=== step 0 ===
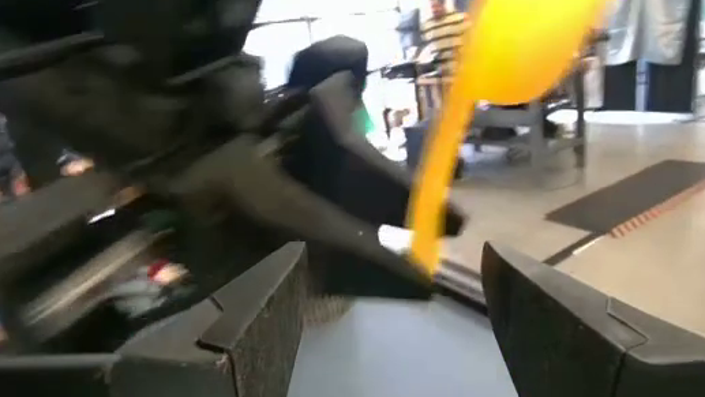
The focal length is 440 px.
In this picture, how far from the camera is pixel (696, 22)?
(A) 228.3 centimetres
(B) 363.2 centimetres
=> B
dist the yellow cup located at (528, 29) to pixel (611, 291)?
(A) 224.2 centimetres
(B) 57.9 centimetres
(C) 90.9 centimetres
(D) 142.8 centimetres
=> A
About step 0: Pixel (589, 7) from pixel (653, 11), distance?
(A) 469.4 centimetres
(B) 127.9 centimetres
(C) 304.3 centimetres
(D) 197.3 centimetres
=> A
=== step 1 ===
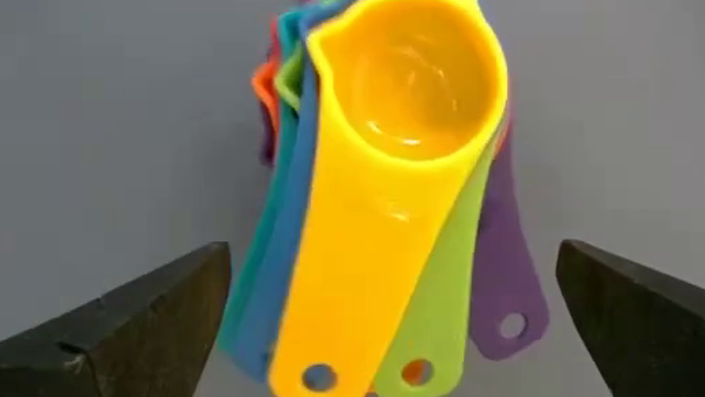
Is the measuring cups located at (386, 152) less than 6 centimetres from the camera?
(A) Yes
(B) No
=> B
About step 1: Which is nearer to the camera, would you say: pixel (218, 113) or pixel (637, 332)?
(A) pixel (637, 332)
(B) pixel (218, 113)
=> A
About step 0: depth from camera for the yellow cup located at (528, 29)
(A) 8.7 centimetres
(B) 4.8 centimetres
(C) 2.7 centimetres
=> A
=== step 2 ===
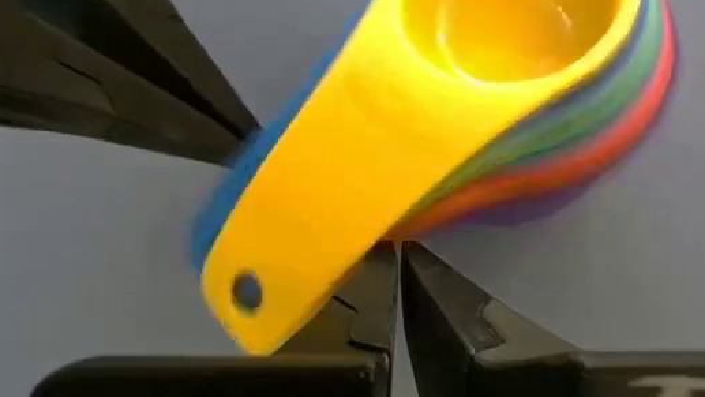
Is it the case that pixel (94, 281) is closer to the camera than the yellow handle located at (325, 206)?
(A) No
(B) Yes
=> A
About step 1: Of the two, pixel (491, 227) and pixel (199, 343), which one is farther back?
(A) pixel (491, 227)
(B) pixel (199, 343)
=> A
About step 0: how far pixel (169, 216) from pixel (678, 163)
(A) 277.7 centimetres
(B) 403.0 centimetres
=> B
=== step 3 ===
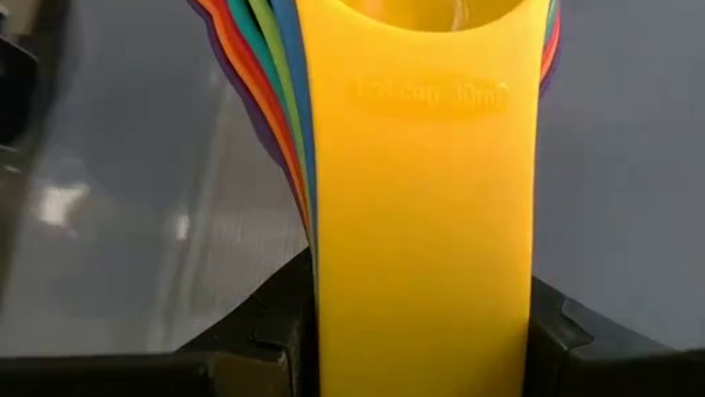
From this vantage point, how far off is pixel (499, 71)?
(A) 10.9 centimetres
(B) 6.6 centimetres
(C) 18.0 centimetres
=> B
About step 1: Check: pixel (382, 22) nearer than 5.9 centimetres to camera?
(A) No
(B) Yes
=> A
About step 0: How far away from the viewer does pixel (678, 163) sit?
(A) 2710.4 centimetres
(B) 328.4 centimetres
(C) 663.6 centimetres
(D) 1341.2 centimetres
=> B
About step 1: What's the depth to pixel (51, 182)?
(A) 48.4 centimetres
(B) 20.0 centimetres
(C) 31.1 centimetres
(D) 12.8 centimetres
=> B
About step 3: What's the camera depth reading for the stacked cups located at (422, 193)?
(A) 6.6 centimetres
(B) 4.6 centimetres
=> A
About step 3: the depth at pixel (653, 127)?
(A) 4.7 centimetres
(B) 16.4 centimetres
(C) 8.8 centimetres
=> B
